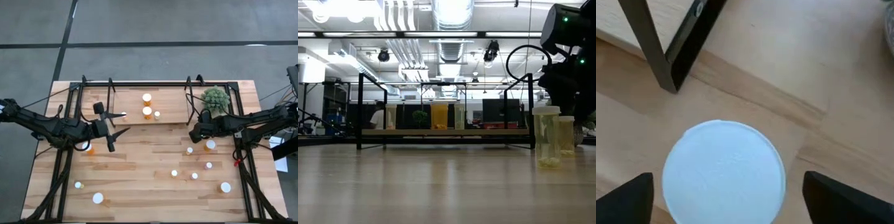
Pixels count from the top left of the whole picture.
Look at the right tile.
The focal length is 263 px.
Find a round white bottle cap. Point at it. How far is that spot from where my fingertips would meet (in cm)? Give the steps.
Where the fingertips would meet: pixel (735, 186), depth ~ 10.9 cm
Round white bottle cap: pixel (724, 192), depth ~ 9.6 cm
Forward = object depth - fingertip depth = 9.6 - 10.9 = -1.3 cm
Right of the fingertips ~ -0.6 cm
Down from the fingertips ~ 0.0 cm
Distance = sqrt(forward**2 + right**2 + down**2) = sqrt((-1.3)**2 + (-0.6)**2 + 0.0**2) = 1.4 cm
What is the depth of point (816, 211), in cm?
9.7
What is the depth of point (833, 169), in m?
0.160
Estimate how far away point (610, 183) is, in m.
0.160
